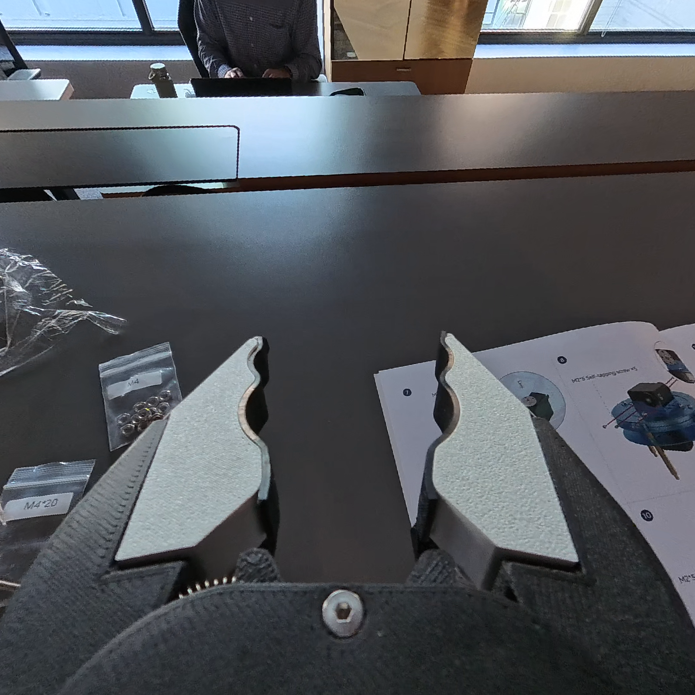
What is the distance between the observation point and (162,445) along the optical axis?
0.272 ft

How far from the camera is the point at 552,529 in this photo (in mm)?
62

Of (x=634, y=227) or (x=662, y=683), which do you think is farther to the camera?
(x=634, y=227)

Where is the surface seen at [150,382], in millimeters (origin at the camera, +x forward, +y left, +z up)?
(210, 116, -22)

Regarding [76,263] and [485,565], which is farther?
[76,263]

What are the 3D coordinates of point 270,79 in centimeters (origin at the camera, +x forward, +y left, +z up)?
(119.4, 24.5, 85.6)

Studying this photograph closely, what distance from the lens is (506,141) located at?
0.39m

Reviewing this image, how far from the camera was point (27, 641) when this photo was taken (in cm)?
4.9

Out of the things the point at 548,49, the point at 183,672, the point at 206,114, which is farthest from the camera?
the point at 548,49

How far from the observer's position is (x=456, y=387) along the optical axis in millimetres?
100

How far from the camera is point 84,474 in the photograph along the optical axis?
0.18 meters

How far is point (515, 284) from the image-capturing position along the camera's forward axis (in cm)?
26.6

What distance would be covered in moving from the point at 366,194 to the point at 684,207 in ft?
0.97

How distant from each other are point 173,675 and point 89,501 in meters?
0.04

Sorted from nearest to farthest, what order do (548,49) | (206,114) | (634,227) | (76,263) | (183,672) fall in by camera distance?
(183,672), (76,263), (634,227), (206,114), (548,49)

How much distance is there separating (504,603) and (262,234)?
0.29m

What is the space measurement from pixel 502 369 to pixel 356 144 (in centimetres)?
28.4

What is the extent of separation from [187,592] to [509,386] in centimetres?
19.5

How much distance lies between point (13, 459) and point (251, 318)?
0.481ft

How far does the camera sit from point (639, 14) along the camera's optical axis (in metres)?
2.92

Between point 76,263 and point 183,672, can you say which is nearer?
point 183,672

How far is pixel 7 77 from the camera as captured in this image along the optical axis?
1782 mm

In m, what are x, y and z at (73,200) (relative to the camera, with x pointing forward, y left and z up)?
(0.322, 0.239, 0.127)
